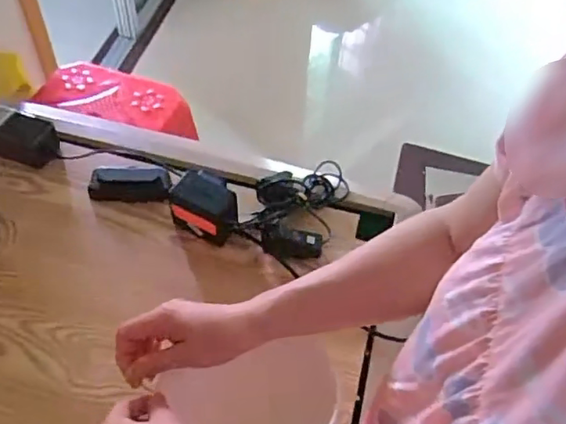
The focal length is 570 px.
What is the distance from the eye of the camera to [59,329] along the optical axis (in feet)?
2.19

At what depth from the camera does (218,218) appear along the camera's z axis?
723mm

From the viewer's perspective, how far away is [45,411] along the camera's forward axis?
2.015 feet

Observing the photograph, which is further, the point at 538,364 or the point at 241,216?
the point at 241,216

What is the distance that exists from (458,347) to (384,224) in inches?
17.41

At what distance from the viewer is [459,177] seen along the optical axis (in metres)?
1.29

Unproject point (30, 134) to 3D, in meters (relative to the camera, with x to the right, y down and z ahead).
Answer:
(-0.343, -0.105, 0.789)

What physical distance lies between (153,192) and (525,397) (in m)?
0.58

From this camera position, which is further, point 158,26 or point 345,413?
point 158,26

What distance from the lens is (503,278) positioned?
0.34 metres

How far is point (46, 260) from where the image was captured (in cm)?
72.8

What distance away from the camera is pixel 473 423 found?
1.059ft

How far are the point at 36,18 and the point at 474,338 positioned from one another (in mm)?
1311

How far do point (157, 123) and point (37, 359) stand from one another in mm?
605

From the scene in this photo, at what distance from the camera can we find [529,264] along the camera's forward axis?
321mm

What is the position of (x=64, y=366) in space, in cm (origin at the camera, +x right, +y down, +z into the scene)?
(-24.2, 17.1, 64.2)

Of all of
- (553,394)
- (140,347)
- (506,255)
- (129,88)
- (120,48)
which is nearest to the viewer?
(553,394)

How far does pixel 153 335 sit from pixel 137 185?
1.115 feet

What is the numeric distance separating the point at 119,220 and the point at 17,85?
71.0cm

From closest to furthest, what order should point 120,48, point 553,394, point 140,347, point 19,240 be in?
point 553,394 < point 140,347 < point 19,240 < point 120,48

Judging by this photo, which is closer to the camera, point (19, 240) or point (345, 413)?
point (345, 413)

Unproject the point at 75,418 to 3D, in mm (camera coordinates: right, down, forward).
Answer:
(-218, 218, 609)

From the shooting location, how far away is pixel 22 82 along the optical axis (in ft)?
4.26
